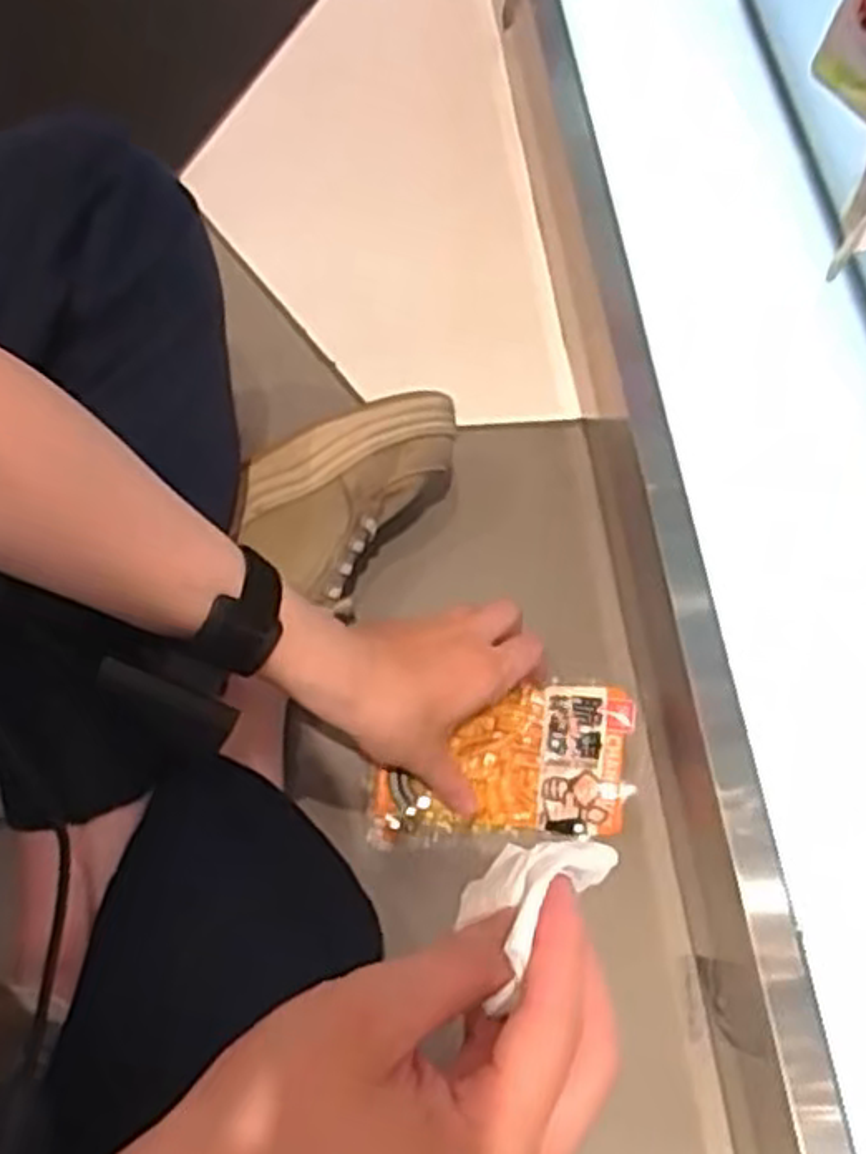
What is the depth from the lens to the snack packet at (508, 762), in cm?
59.3
